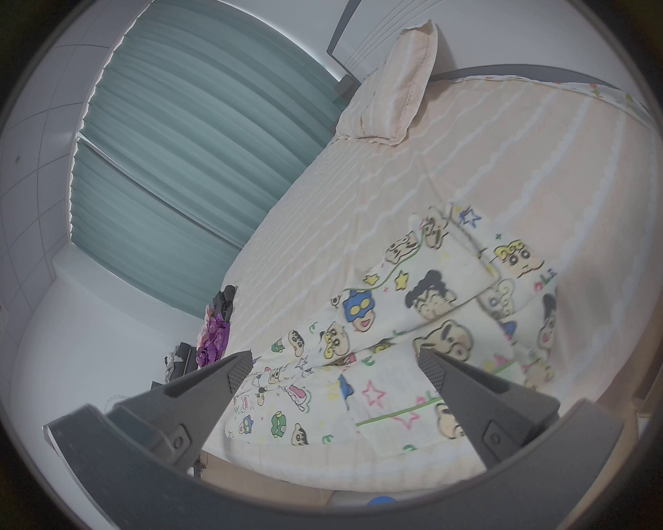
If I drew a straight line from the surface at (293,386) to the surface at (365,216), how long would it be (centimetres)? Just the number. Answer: 31.7
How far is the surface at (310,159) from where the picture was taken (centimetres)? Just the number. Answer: 141.0
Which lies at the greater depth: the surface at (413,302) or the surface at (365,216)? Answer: surface at (365,216)
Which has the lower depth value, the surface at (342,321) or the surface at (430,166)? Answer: surface at (342,321)
